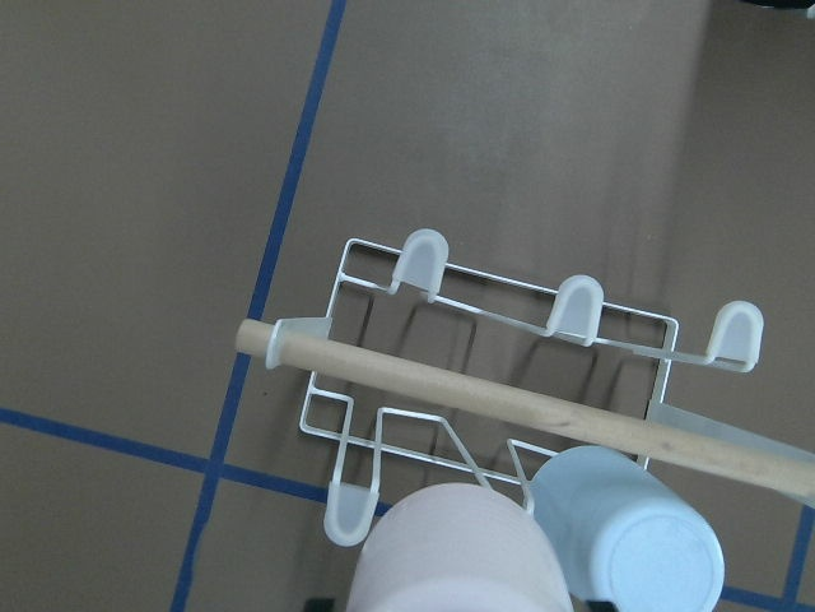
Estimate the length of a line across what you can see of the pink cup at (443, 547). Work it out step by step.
Real span ~ 5.5 cm
Edges: (363, 547), (552, 547)
Apparent span = 552 - 363 = 189 px
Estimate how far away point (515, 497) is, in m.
0.398
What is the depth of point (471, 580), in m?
0.137
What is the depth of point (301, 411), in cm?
39.9
